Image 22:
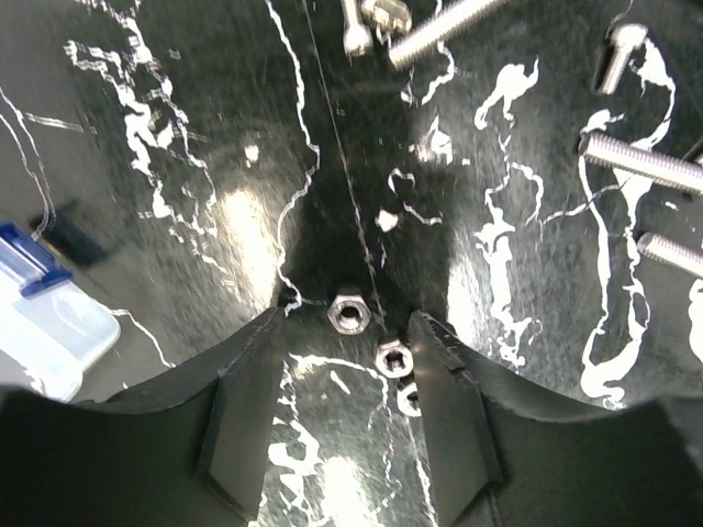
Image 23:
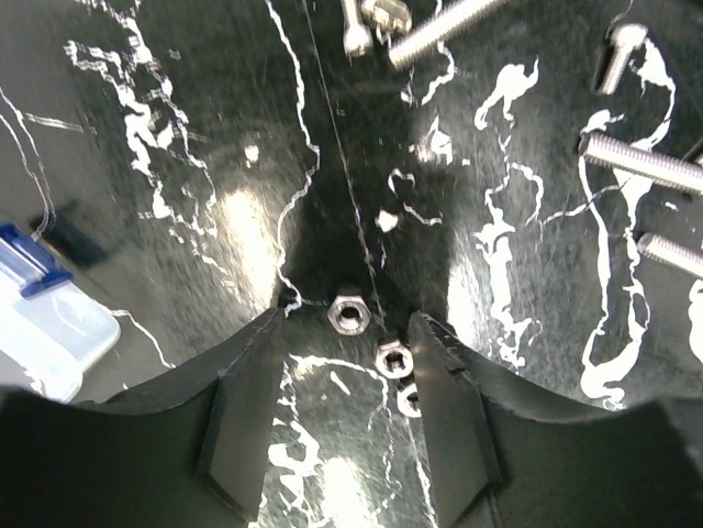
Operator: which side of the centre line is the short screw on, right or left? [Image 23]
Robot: Right.
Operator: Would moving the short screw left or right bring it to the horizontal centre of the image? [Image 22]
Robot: Left.
